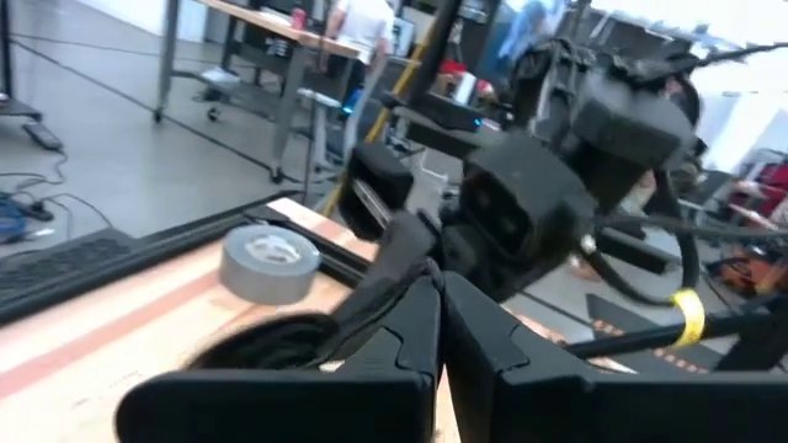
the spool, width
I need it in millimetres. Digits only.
124

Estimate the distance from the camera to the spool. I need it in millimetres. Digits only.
538

